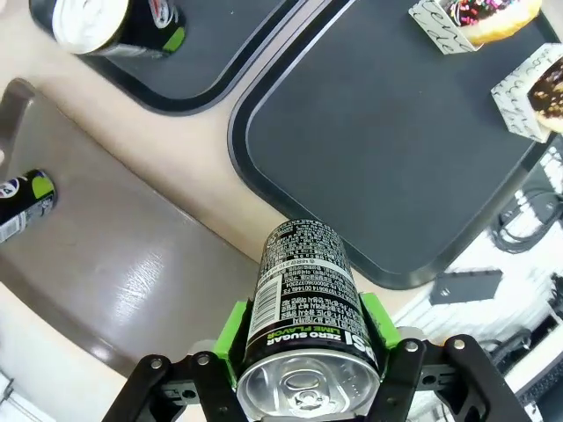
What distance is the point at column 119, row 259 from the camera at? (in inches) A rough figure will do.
I'd estimate 13 inches.
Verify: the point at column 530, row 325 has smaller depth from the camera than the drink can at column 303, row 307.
No
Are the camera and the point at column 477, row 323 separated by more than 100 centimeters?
No
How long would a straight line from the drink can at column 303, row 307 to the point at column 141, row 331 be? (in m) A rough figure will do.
Estimated: 0.34 meters.
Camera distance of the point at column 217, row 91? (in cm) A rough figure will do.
It's 25 centimeters away.
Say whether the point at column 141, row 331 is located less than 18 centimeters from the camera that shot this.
No
